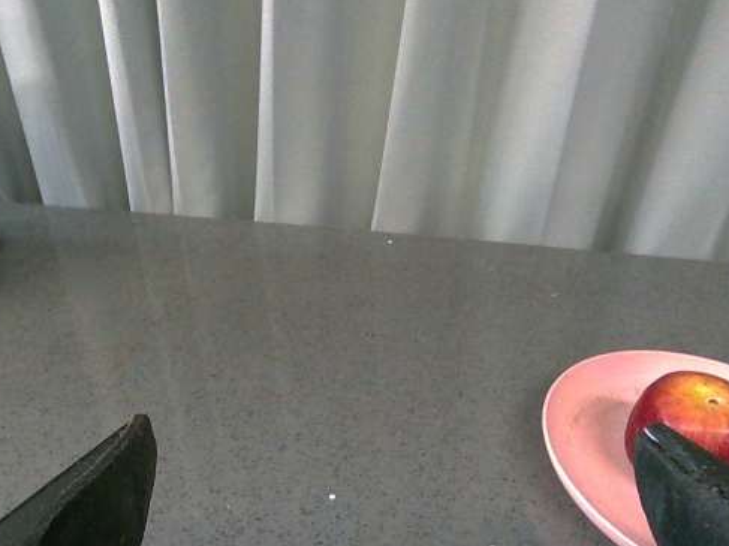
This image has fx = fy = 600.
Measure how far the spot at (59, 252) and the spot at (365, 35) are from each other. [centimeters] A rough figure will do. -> 44
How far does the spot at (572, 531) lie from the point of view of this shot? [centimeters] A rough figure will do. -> 37
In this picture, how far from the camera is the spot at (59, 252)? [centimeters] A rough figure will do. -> 70
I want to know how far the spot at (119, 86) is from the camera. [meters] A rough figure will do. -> 0.69
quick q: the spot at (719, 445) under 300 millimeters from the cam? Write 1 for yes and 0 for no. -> 0
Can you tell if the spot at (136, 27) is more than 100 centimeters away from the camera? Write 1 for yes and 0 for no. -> 0
